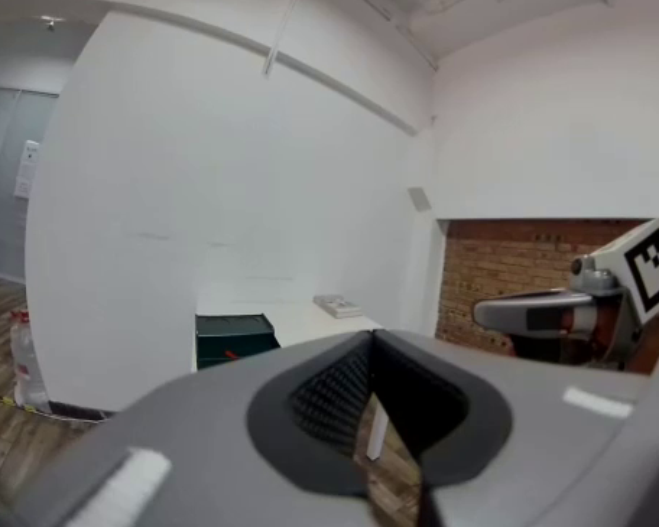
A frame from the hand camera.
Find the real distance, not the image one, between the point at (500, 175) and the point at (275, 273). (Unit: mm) 1518 millimeters.
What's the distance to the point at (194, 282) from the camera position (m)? 0.961 meters.
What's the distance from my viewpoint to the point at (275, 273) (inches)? 45.1 inches.
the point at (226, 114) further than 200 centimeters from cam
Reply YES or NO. NO.
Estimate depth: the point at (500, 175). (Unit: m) 1.076 meters.
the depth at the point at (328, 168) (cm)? 119.1 centimeters.
